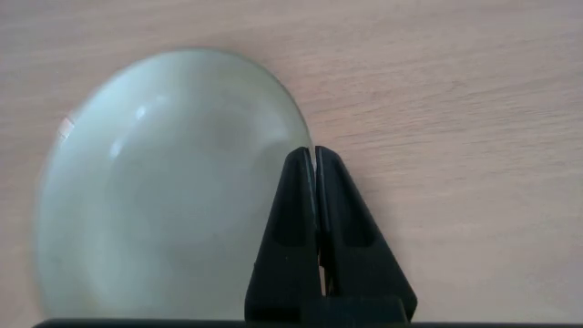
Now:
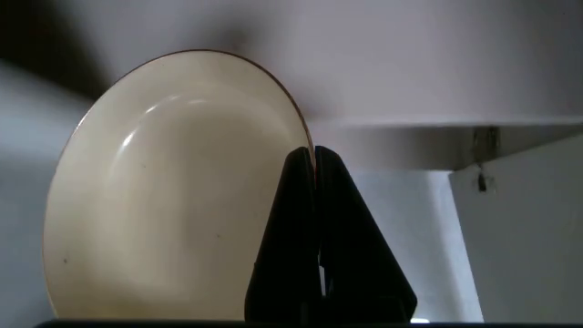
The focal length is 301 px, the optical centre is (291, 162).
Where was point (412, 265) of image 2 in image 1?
out of view
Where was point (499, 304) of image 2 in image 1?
out of view
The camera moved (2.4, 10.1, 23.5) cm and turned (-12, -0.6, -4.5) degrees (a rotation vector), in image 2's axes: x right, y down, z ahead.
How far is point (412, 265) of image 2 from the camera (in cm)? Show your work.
Match in image 1: out of view, so can't triangulate
Depth ≈ 60.1 cm
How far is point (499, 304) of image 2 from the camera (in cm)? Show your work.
Match in image 1: out of view, so can't triangulate
Depth ≈ 37.5 cm
